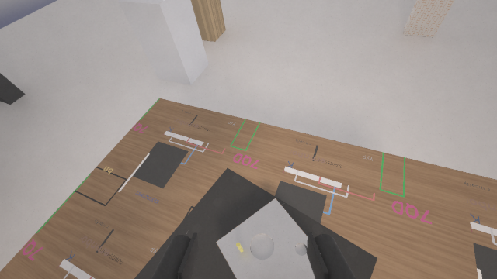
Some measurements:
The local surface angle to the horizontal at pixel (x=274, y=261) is 0 degrees.
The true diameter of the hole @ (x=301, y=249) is 1.5 centimeters.
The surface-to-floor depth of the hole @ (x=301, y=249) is 0.9 centimeters.
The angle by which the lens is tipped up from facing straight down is 38 degrees.
